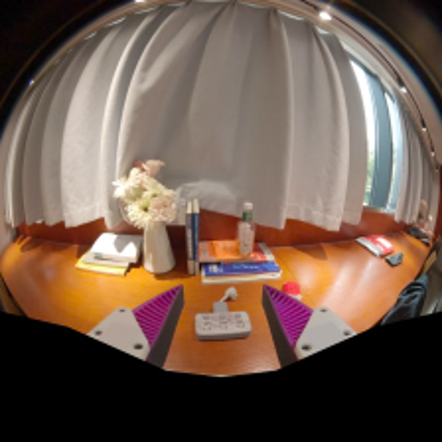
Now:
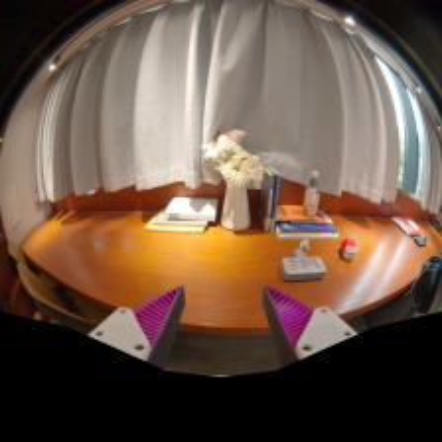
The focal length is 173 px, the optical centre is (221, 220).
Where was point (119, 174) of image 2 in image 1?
[54, 208]
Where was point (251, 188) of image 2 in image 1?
[174, 225]
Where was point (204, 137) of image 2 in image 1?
[116, 171]
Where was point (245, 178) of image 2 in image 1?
[152, 220]
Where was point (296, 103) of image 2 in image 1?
[232, 120]
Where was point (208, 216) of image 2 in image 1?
[128, 257]
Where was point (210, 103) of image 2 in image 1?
[122, 132]
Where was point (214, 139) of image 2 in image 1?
[126, 173]
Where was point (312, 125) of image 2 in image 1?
[250, 145]
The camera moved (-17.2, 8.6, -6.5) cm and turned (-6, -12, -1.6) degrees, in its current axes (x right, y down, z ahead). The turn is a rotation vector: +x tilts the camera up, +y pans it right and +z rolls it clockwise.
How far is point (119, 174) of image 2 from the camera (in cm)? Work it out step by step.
In image 1: (54, 208)
Lens distortion: too large to triangulate
Depth by eye ≈ 72.1 cm
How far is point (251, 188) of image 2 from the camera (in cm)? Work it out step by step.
In image 1: (174, 225)
Lens distortion: small
Corrected for the turn = (174, 225) rotated by (6, 12, 1.6) degrees = (211, 206)
Shift in x = 211 - 251 = -40 px
Pixels from centre = 211 - 221 = -10 px
Depth = (focal length · move right - pixels from centre · move ahead) / shift = (173 · (-17.2) - (-10) · (-6.5)) / (-40) = (-2975.6 - 65) / (-40) = -3040.6 / (-40) = 76.0 cm
